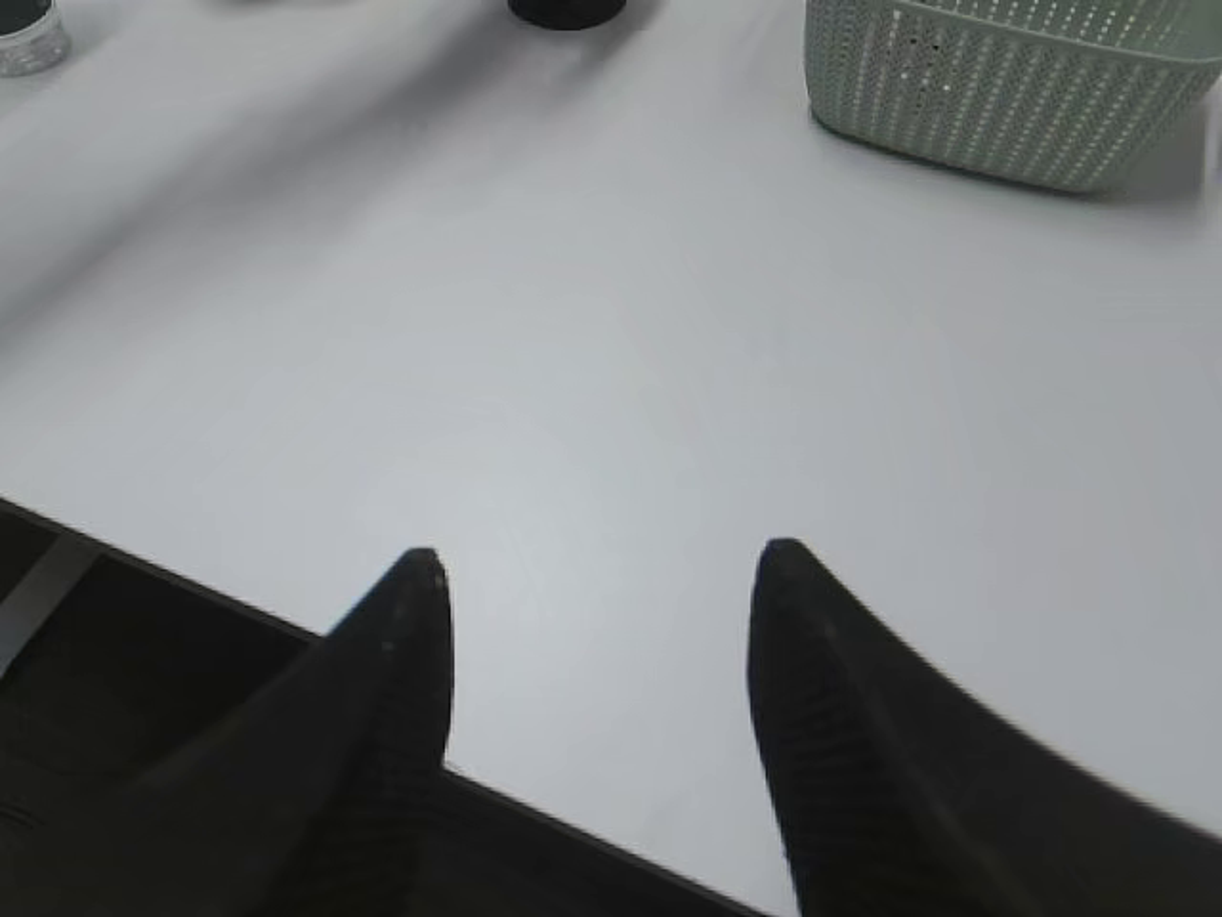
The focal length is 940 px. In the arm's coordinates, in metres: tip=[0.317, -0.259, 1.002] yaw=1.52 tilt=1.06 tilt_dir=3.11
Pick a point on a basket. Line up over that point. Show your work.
Basket: at (1011, 65)
Spot straight below the gripper: (620, 907)
Offset right in the picture ≈ 0.184 m
Offset up in the picture ≈ 0.326 m
Picture right, in the arm's axes = (cos(yaw), sin(yaw)) = (cos(1.52), sin(1.52)) = (0.051, 0.999)
Picture up, in the arm's axes = (-sin(yaw), cos(yaw)) = (-0.999, 0.051)
Move = offset right · picture right + offset up · picture up = 0.184 · (0.051, 0.999) + 0.326 · (-0.999, 0.051) = (-0.316, 0.200) m
New position = tip + move = (0.317, -0.259) + (-0.316, 0.200) = (0.001, -0.059) m
Distance to move = √((-0.316)² + 0.200²) = 0.374 m
Lined up before the move (within 0.02 m)? 0.374 ≥ 0.02, so no
